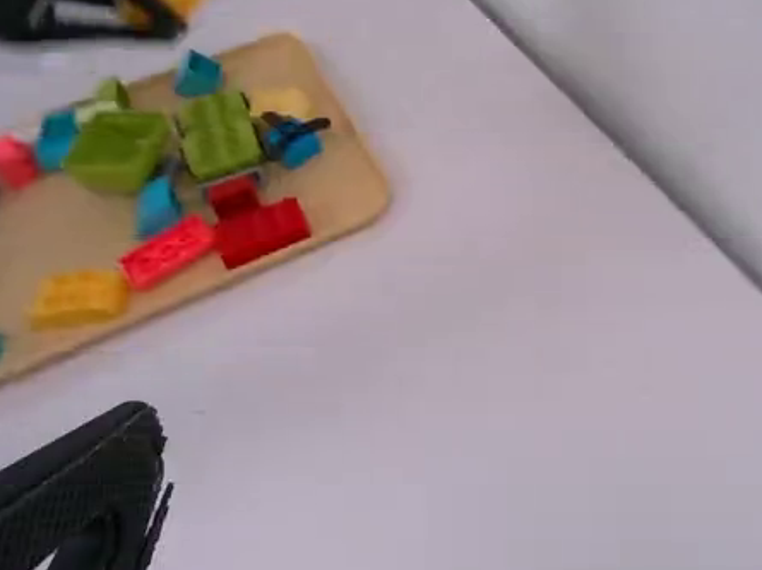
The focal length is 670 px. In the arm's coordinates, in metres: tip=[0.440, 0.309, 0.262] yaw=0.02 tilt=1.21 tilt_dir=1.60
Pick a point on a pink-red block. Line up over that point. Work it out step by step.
Pink-red block: at (180, 243)
Where the gripper would land: below the picture
Error right in the picture ≈ -0.232 m
Error up in the picture ≈ 0.268 m
Picture right, in the arm's axes = (cos(yaw), sin(yaw)) = (cos(0.02), sin(0.02)) = (1.000, 0.020)
Picture up, in the arm's axes = (-sin(yaw), cos(yaw)) = (-0.020, 1.000)
Move = error right × picture right + error up × picture up = -0.232 × (1.000, 0.020) + 0.268 × (-0.020, 1.000) = (-0.237, 0.263) m
New position = tip + move = (0.440, 0.309) + (-0.237, 0.263) = (0.203, 0.572) m
Length of the move = √((-0.237)² + 0.263²) = 0.354 m
Lined up already (within 0.02 m)? 0.354 ≥ 0.02, so no
